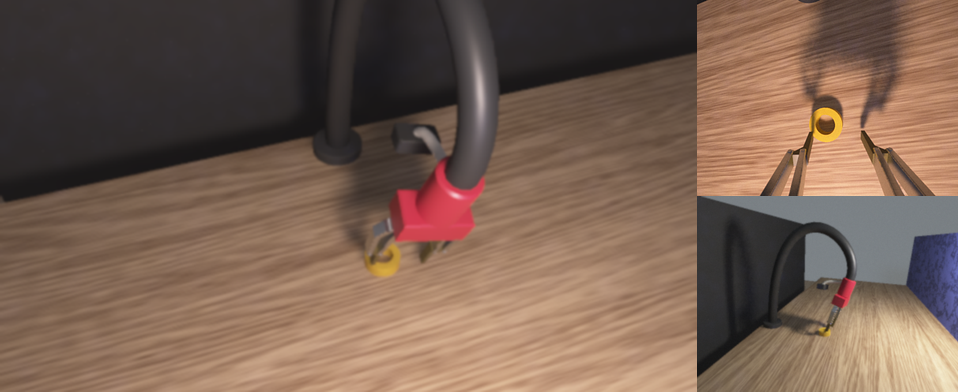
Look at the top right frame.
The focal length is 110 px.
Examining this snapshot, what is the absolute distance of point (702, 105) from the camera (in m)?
0.26

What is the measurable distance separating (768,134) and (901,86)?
252 millimetres

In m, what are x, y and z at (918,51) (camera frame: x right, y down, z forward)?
(0.140, -0.072, 0.177)

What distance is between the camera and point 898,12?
18.4 centimetres

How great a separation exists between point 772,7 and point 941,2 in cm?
29.0

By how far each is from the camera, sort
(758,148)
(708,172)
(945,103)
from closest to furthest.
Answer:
(945,103)
(758,148)
(708,172)

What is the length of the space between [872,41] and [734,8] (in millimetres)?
297

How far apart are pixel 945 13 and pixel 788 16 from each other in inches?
10.23

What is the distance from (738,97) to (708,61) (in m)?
0.12

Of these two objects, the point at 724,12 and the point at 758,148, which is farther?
the point at 724,12

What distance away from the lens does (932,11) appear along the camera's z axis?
0.572ft

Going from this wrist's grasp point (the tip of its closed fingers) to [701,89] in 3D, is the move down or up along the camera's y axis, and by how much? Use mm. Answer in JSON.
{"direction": "up", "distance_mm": 76}

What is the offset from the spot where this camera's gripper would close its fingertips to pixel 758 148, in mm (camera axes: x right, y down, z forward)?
(-151, 43, 51)

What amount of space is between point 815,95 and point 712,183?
295 millimetres

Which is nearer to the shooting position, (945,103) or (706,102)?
(945,103)

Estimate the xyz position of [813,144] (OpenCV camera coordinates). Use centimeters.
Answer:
(-2.5, 8.4, 20.5)

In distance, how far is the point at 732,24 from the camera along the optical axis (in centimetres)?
24.7

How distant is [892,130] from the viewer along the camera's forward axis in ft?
0.59

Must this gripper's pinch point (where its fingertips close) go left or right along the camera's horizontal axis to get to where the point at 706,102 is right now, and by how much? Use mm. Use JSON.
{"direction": "left", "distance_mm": 283}

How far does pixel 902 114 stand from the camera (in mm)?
179

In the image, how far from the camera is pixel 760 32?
23.3 cm

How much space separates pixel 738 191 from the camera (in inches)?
9.17

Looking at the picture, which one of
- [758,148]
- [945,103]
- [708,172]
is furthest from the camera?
[708,172]

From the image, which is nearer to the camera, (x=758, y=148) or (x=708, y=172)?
(x=758, y=148)

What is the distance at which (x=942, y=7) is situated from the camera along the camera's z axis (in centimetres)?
17.2

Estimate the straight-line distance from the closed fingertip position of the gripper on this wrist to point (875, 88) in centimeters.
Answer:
9.7

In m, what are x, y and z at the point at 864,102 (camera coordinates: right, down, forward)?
(0.061, 0.006, 0.190)
